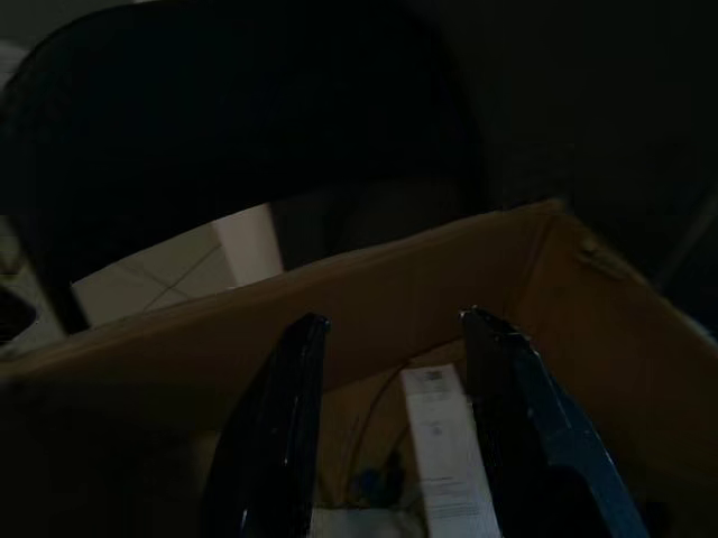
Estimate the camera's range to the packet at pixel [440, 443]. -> ~38.2 cm
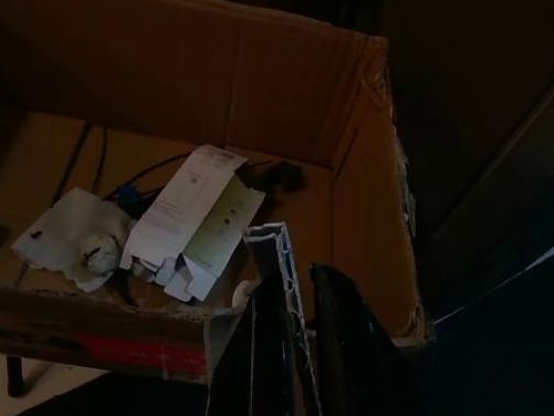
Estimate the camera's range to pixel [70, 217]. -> ~43.4 cm
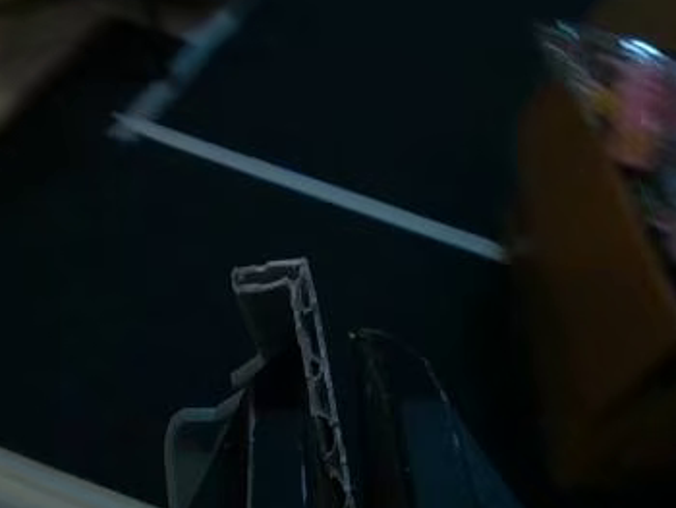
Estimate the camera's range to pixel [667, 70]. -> ~90.8 cm
